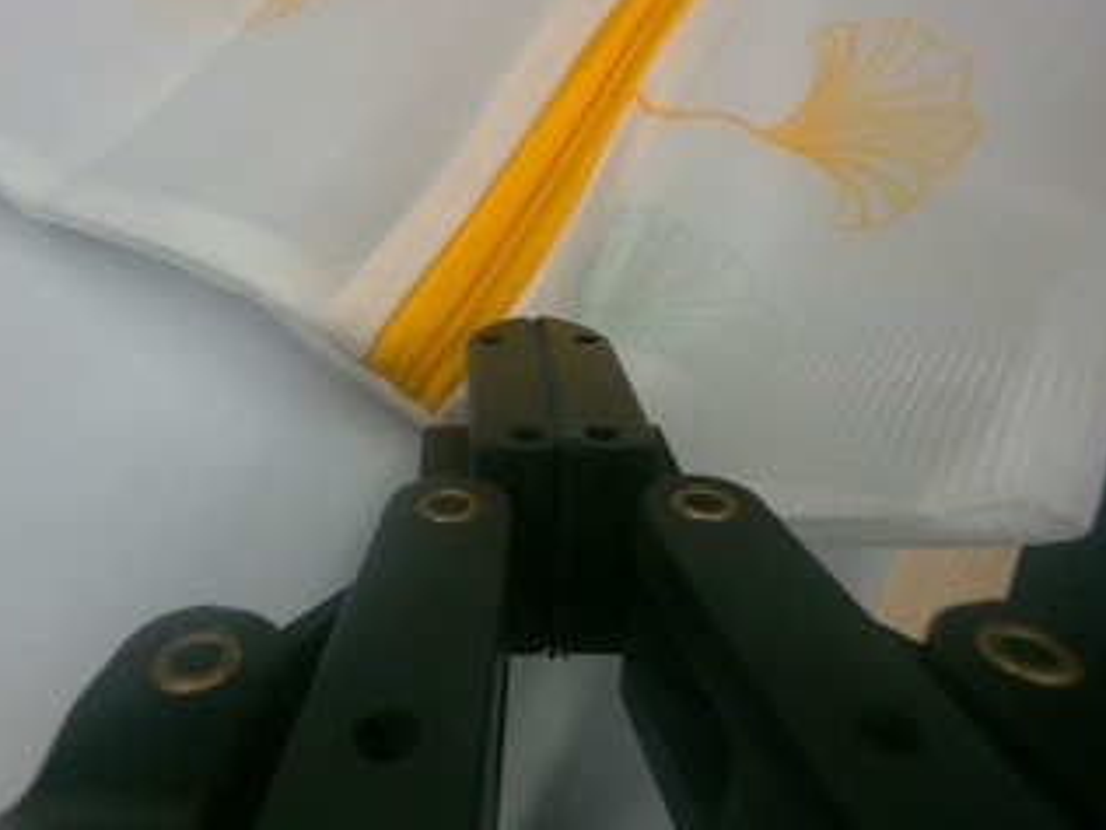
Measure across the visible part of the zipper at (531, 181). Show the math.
Real size ~ 1.4 cm
Endpoints: (504, 161), (572, 210)
Size in the image = sqrt((572 - 504)**2 + (210 - 161)**2) = 84 px
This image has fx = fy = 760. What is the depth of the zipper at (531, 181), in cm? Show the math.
Depth = focal length * real size / size in the image = 760 * 1.4 / 84 = 12.7 cm
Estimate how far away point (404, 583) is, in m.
0.07
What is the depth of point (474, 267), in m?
0.12
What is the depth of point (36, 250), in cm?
13.3
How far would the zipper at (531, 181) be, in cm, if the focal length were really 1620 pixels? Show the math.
Depth = focal length * real size / size in the image = 1620 * 1.4 / 84 = 27.0 cm
